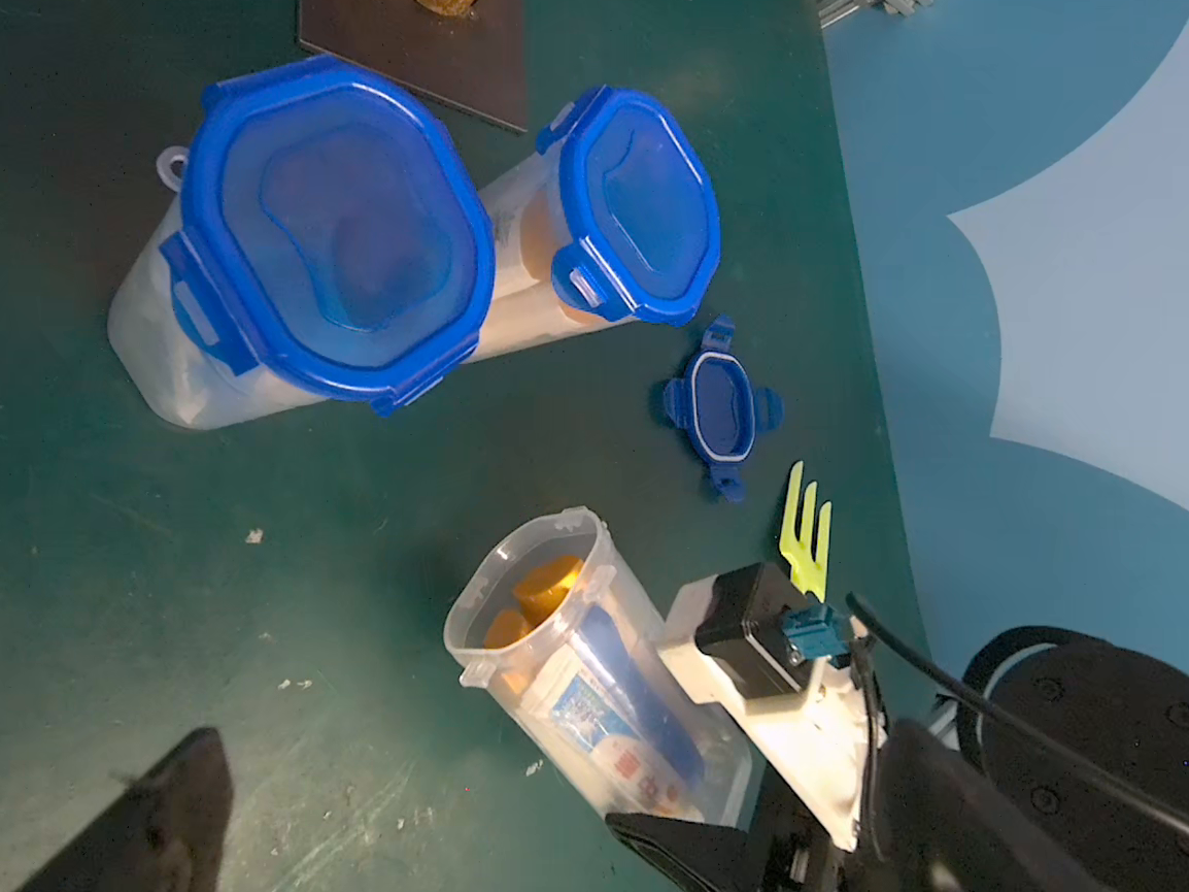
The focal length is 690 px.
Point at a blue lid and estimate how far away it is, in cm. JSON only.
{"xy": [332, 249], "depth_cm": 18.2}
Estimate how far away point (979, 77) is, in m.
0.660
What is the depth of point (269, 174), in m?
0.173
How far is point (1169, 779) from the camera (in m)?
0.183
